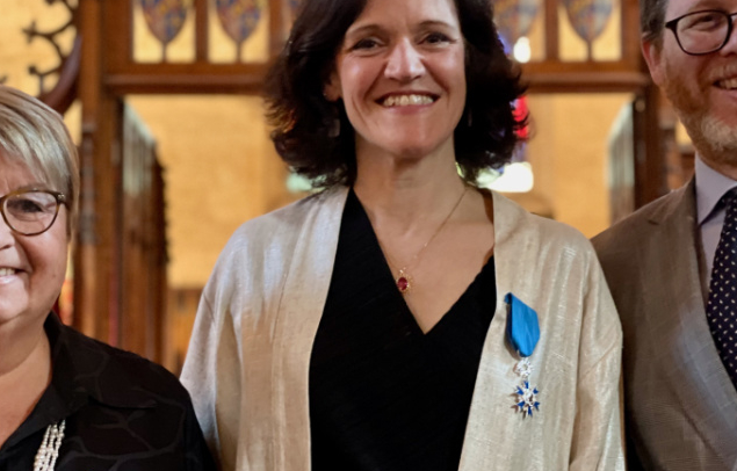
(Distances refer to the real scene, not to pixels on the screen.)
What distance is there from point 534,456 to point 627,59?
2738 mm

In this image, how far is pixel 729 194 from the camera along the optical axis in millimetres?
2190

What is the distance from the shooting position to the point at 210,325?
2.15 metres

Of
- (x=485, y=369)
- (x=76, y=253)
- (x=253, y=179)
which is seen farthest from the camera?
(x=253, y=179)

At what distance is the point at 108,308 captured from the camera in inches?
169

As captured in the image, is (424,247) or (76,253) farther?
(76,253)

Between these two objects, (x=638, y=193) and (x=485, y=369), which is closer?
(x=485, y=369)

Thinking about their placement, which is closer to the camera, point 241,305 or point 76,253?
point 241,305

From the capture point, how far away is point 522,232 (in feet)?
6.71

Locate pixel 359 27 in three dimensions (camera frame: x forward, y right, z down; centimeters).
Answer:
(203, -2, -38)

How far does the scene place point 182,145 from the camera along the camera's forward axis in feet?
34.7

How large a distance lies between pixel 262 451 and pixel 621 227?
3.18 ft

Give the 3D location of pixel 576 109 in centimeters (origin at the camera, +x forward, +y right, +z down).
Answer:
(1061, 197, -120)

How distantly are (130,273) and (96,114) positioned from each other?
707 mm

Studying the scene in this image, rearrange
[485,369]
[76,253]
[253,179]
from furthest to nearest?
[253,179], [76,253], [485,369]

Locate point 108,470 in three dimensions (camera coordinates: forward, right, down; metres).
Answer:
(1.83, -0.43, 0.39)

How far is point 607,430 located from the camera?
193cm

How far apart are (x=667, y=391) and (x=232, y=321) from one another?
0.83 m

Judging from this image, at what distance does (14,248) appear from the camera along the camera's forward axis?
179 centimetres

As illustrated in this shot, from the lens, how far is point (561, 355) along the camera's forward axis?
6.40 ft

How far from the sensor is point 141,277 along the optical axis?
483cm

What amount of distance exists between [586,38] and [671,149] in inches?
21.4

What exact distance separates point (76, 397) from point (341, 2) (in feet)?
2.80
